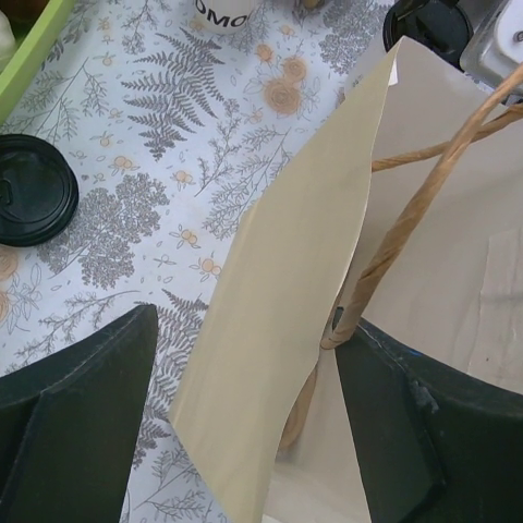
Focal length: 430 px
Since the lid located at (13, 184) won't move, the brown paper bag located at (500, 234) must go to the left in the image to meet it.
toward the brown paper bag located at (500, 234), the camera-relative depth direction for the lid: closer
